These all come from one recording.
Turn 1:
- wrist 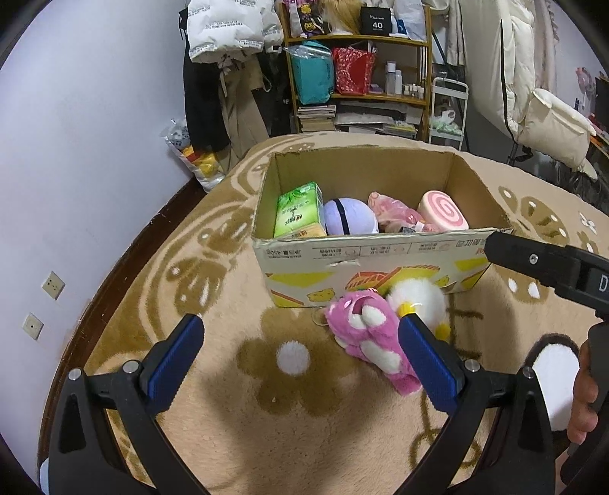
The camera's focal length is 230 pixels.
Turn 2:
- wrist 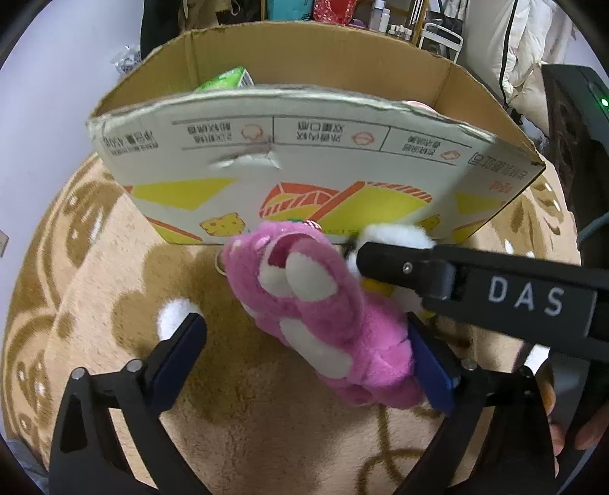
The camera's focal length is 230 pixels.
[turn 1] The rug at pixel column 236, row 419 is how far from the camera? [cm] The camera is separated from the rug at pixel column 236, row 419 by 16.9 cm.
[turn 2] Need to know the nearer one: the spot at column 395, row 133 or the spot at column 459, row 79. When the spot at column 395, row 133 and the spot at column 459, row 79 are compared by distance to the camera, the closer is the spot at column 395, row 133.
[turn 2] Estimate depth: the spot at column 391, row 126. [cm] The distance from the camera to the spot at column 391, row 126 is 7.0 cm.
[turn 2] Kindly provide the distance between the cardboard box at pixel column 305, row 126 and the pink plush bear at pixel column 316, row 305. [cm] Going straight from the cardboard box at pixel column 305, row 126 to the pink plush bear at pixel column 316, row 305 covers 6.0 cm.
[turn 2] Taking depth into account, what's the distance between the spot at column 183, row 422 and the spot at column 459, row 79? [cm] A string stretched from the spot at column 183, row 422 to the spot at column 459, row 79 would measure 33.7 cm.
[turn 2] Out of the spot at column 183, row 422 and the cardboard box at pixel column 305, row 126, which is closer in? Of the two, the spot at column 183, row 422 and the cardboard box at pixel column 305, row 126, the one nearest the camera is the cardboard box at pixel column 305, row 126.
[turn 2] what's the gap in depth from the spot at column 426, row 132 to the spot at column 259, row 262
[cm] The spot at column 259, row 262 is farther from the camera than the spot at column 426, row 132 by 2.5 cm.
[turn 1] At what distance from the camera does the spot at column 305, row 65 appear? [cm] The spot at column 305, row 65 has a depth from the camera of 81.8 cm.
